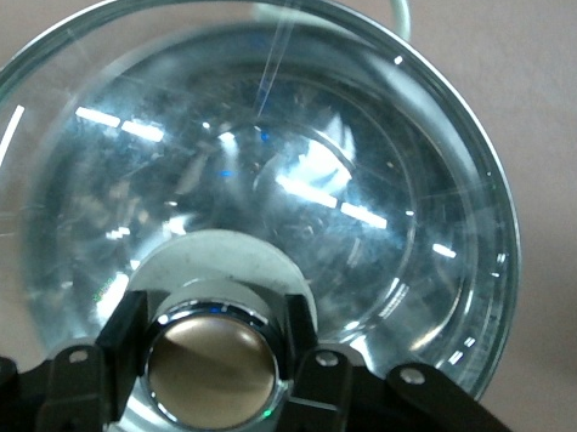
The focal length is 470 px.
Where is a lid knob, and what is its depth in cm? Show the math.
Location: (211, 381)
Opposite edges: (147, 375), (276, 368)
Size in pixels = sqrt((276 - 147)^2 + (375 - 368)^2) = 129 px
Real size: about 3.9 cm
Depth = focal length * real size / size in pixels = 470 * 3.9 / 129 = 14.2 cm
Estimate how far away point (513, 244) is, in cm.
19.8
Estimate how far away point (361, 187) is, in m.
0.224
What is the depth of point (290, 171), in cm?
22.9
